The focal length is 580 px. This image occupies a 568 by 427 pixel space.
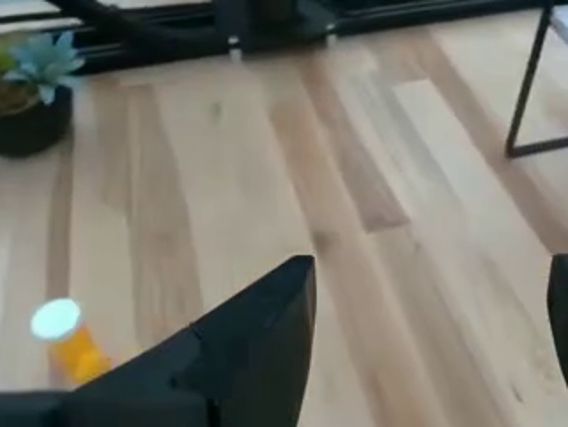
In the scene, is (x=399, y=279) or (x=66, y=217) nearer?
(x=399, y=279)

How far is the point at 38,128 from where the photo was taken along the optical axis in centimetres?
52.3

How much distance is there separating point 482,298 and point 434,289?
35 millimetres

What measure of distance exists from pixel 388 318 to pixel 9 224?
1.015 feet

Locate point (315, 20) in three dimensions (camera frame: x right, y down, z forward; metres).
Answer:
(0.037, -0.216, 0.636)

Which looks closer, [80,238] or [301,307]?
[301,307]

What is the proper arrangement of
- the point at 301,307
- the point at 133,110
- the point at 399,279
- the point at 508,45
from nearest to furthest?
1. the point at 301,307
2. the point at 399,279
3. the point at 133,110
4. the point at 508,45

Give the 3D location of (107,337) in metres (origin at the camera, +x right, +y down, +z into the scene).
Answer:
(-0.116, 0.083, 0.417)

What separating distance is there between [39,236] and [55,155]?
0.098 metres

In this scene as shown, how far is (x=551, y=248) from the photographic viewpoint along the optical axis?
43.0 centimetres

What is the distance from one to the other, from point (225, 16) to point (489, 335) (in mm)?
449

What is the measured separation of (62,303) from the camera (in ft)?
1.188

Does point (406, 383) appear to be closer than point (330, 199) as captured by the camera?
Yes

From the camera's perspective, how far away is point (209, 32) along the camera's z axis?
636mm

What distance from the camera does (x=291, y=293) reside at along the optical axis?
8.8cm

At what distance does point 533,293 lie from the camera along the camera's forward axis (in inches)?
15.94

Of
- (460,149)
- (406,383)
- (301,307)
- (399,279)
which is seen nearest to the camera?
(301,307)

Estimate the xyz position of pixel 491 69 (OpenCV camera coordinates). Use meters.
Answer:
(0.227, -0.157, 0.597)

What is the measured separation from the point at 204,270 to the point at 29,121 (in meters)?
0.203

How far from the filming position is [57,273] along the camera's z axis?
0.457 metres

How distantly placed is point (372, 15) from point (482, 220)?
12.59 inches

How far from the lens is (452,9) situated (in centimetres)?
66.4

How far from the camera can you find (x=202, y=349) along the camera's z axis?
0.071 meters
